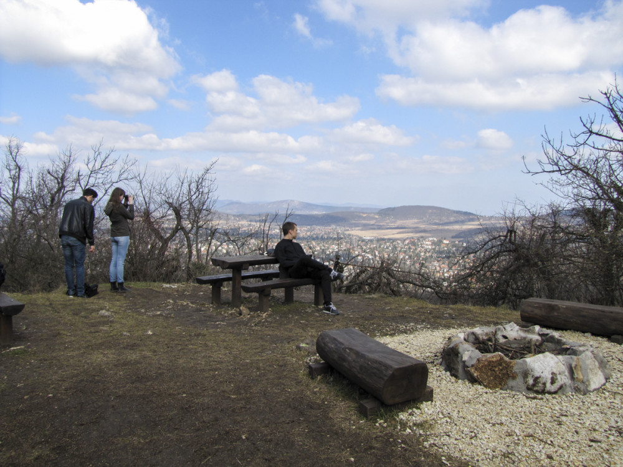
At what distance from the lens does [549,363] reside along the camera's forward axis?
343 cm

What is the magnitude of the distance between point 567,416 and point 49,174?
43.7 ft

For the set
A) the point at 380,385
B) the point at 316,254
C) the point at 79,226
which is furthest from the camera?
the point at 316,254

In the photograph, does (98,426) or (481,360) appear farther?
(481,360)

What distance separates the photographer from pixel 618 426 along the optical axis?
288cm

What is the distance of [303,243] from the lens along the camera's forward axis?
38.9 ft

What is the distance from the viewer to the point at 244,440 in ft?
9.10

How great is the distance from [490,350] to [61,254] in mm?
11180

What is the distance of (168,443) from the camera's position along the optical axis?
8.91ft

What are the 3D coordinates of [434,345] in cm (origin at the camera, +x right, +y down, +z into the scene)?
(138, 126, 475)

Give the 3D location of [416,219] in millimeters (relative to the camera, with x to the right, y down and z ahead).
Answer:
(6593, -880, 26562)

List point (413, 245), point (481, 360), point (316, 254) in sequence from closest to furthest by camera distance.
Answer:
point (481, 360) < point (316, 254) < point (413, 245)

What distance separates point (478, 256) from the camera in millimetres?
9617

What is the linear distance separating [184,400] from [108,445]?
2.36ft

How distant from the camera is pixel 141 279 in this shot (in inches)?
408

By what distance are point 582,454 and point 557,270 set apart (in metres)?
6.76

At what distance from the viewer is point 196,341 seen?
4.95 meters

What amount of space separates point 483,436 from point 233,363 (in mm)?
2388

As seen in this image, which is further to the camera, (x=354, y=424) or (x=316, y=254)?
(x=316, y=254)

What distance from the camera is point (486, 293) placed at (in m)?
9.50

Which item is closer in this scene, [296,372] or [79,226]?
[296,372]

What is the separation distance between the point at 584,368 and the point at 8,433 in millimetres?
4266

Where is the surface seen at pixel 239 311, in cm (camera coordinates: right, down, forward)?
(-109, 119, 642)
